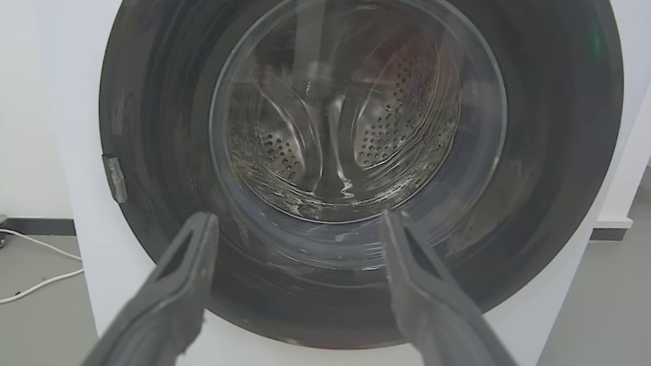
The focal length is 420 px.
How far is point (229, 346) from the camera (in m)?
0.548
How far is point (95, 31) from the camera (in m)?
0.379
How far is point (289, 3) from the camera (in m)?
0.384
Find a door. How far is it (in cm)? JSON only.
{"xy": [555, 116], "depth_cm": 39.5}
